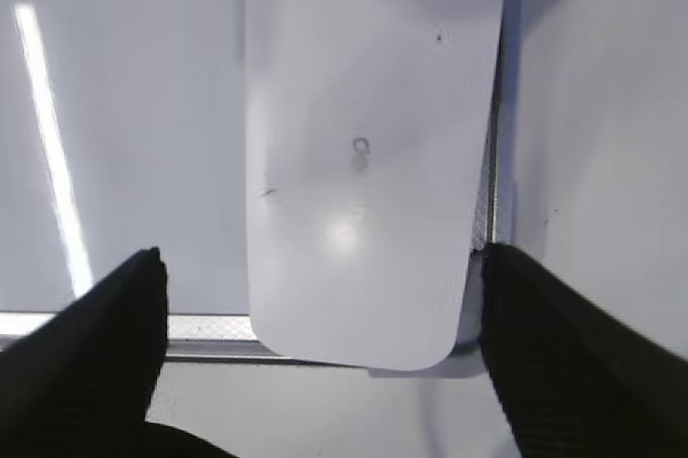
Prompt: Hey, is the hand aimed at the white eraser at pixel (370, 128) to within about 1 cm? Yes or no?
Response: no

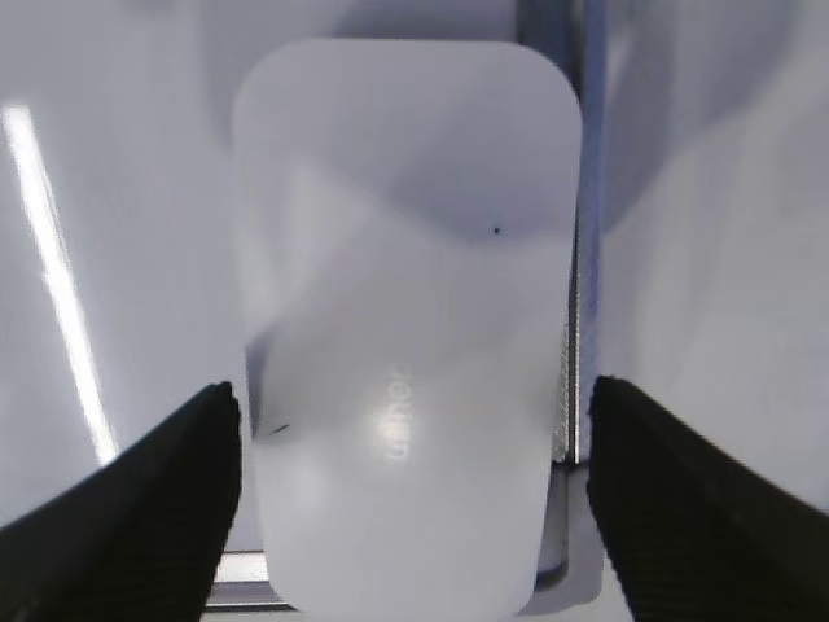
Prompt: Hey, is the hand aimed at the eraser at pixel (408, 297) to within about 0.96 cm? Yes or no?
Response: no

